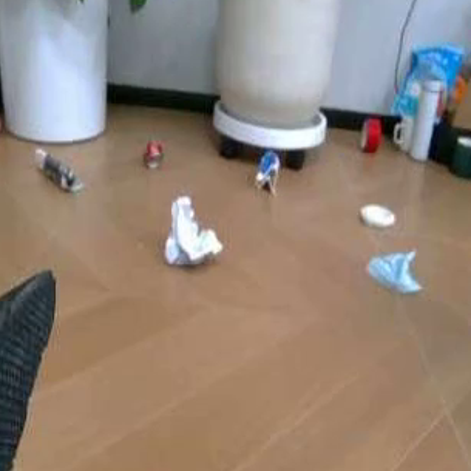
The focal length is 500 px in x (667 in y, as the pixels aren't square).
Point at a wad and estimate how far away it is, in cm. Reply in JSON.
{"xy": [189, 233], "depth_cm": 112.1}
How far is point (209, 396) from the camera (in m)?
0.813
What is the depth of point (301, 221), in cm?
135.9
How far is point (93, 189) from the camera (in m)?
1.402
